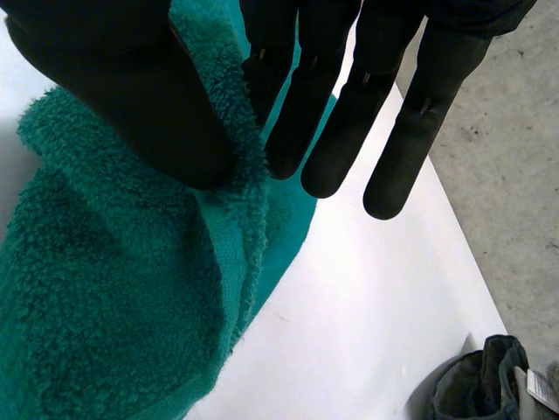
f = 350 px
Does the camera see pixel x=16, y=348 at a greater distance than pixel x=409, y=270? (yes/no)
No.

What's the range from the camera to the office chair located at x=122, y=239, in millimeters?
Office chair not found.

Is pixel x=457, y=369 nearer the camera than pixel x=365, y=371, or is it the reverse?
pixel x=365, y=371

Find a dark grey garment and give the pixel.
x=476, y=385

